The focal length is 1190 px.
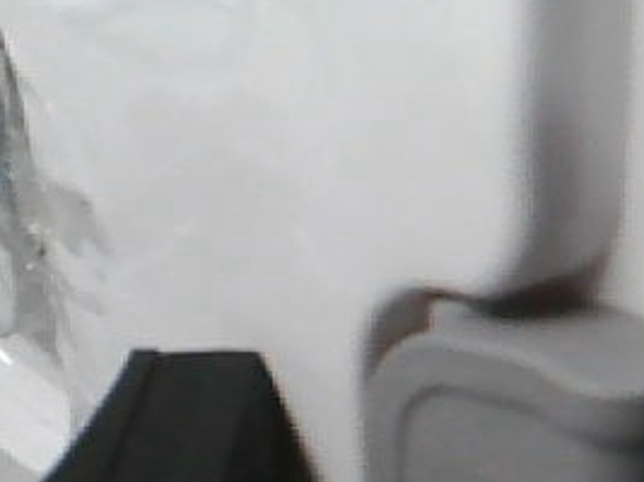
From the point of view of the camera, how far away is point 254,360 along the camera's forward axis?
111 millimetres

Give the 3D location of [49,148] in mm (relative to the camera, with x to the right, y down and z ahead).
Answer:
(-31, -11, 142)

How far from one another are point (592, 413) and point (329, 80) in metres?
0.04

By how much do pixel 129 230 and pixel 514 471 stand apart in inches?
2.32

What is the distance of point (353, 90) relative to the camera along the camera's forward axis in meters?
0.10

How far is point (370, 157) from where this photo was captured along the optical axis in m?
0.10

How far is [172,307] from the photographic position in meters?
0.13

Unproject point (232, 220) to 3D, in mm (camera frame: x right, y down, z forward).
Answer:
(-8, -2, 117)

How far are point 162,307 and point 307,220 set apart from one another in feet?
0.10

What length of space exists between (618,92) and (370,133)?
2.2 centimetres

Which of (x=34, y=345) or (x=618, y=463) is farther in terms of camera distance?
(x=34, y=345)

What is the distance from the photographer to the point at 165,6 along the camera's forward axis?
113 mm

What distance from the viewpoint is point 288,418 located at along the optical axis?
0.12 meters

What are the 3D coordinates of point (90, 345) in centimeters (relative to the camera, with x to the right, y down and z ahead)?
(-2.9, 1.3, 16.0)

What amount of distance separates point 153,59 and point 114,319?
4.0cm

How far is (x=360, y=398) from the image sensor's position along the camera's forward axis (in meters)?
0.11

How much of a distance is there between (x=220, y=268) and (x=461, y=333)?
0.04m

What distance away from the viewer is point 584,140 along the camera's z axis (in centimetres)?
8.4

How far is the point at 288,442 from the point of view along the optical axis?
0.385 ft
